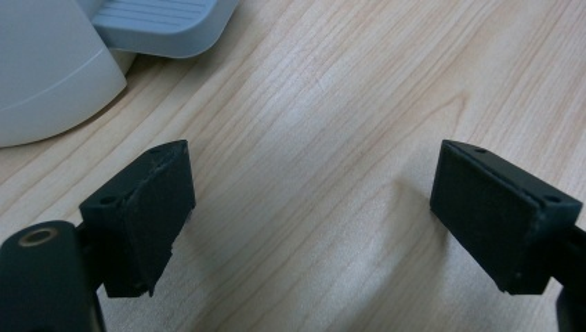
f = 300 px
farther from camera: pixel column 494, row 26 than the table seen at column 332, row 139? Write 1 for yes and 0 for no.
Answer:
1
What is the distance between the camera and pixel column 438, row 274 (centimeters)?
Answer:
9.3 centimeters
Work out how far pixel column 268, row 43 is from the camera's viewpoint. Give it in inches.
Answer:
5.2 inches
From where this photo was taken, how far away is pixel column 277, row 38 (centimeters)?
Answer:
13.3 centimeters
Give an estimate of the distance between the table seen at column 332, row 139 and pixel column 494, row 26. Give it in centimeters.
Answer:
9.9 centimeters
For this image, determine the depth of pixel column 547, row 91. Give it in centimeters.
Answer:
12.3 centimeters
